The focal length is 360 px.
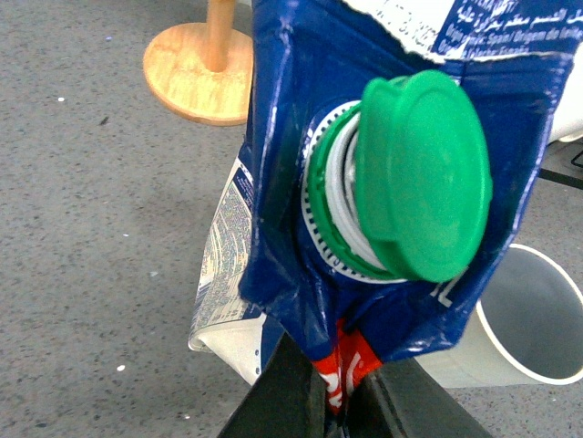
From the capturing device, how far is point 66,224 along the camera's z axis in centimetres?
25.4

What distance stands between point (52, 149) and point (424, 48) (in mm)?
297

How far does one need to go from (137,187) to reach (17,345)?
0.129 meters

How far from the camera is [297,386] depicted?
0.063 m

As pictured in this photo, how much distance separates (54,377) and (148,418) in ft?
0.194

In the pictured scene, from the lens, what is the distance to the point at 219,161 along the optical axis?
317 mm

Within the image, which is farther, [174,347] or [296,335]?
[174,347]

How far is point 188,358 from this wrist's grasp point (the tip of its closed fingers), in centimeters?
16.8

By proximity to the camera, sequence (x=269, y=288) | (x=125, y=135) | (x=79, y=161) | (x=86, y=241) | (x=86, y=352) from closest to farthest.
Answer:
(x=269, y=288) < (x=86, y=352) < (x=86, y=241) < (x=79, y=161) < (x=125, y=135)

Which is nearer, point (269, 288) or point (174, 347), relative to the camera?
point (269, 288)

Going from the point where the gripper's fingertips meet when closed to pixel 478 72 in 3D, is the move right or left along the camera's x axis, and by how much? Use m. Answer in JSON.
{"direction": "right", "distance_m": 0.025}

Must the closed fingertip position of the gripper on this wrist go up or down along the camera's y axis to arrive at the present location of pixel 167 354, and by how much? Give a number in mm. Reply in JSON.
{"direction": "down", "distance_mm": 65}

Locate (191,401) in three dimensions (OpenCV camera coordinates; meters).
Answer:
(-0.062, 0.110, 0.224)

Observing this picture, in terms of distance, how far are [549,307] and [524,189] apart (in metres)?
0.230

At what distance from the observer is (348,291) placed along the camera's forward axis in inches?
2.72

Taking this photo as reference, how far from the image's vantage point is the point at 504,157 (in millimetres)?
64

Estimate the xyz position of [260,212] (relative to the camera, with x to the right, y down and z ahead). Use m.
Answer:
(-0.005, -0.002, 0.061)

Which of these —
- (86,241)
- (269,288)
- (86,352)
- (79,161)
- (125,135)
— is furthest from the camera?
(125,135)

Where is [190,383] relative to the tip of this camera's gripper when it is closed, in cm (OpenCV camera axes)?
(-7.4, 8.2, 12.7)

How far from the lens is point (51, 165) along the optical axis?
0.272m

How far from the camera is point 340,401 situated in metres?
0.071

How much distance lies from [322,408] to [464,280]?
0.032 m

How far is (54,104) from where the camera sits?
0.978ft

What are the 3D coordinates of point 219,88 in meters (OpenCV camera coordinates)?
(-0.067, -0.128, 0.342)

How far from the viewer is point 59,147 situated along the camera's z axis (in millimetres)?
281

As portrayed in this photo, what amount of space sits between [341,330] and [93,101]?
0.323 m

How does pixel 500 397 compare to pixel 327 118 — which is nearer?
pixel 327 118
